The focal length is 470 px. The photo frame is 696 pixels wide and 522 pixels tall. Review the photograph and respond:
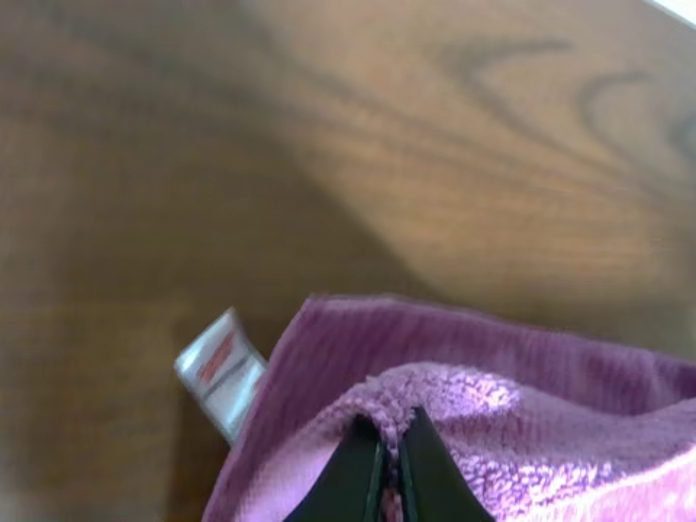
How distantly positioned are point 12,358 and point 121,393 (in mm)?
28

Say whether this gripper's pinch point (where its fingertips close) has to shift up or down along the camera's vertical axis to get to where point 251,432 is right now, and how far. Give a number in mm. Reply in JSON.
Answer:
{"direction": "down", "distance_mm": 19}

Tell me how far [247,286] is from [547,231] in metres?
0.157

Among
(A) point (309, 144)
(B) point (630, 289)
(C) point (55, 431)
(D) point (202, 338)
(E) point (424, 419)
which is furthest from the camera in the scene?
(B) point (630, 289)

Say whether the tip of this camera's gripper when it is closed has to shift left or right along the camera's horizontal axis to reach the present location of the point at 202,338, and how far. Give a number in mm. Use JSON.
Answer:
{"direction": "left", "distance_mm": 53}

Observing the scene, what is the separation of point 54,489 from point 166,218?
80 millimetres

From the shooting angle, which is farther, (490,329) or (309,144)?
(490,329)

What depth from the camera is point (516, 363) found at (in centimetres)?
20.2

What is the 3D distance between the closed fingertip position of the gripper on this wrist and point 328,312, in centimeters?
7.8

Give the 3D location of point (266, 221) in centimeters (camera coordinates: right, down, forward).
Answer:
(-2.8, -1.4, 16.8)

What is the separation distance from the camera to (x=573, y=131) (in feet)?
0.846

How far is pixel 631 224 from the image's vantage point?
0.891 feet

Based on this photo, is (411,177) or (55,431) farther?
(411,177)

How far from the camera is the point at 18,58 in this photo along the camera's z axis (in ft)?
0.467

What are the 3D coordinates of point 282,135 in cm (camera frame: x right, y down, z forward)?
(-2.4, -4.6, 17.6)

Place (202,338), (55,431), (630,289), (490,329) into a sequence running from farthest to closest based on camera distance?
(630,289) → (490,329) → (202,338) → (55,431)

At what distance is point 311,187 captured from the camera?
178mm

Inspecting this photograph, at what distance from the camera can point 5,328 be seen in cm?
13.2

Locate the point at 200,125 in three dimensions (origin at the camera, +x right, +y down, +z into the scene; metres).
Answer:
(-0.049, -0.046, 0.163)

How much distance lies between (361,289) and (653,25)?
0.316 m

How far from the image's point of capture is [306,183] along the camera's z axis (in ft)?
0.582

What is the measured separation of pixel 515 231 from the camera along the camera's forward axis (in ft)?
0.736

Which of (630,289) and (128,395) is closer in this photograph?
(128,395)

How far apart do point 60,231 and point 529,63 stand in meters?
0.233

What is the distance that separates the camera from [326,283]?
17.5 cm

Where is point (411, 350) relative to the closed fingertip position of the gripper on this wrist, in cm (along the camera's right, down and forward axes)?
(1.7, 0.0, 8.4)

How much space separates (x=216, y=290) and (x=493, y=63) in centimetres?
17.9
